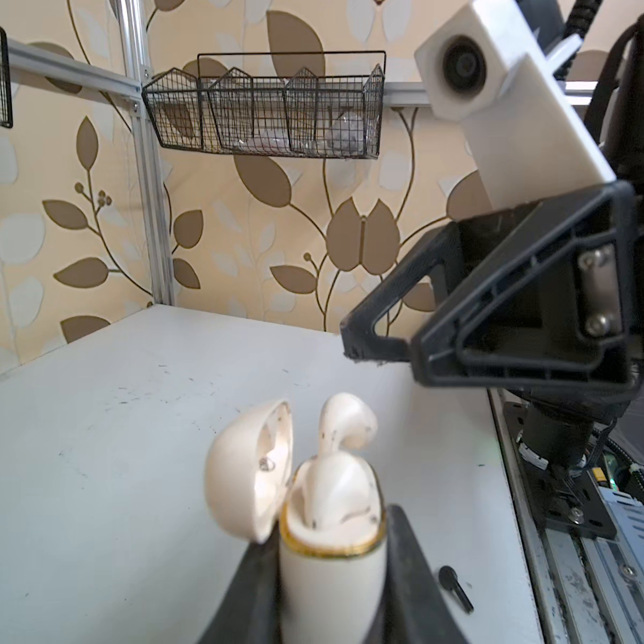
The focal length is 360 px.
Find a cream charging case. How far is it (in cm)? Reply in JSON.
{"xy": [330, 562], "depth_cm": 7.4}
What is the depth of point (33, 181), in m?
0.56
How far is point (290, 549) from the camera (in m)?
0.08
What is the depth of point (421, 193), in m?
0.65
